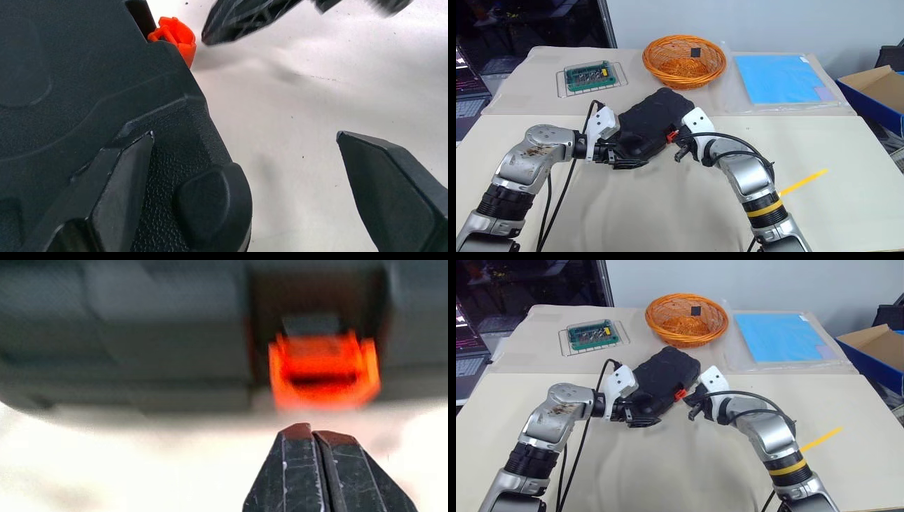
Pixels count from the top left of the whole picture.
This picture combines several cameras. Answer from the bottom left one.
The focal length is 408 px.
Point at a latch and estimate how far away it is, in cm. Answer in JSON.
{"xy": [325, 370], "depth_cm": 11.5}
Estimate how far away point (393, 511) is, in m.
0.067
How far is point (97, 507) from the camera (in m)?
0.140
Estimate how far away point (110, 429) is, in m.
0.155
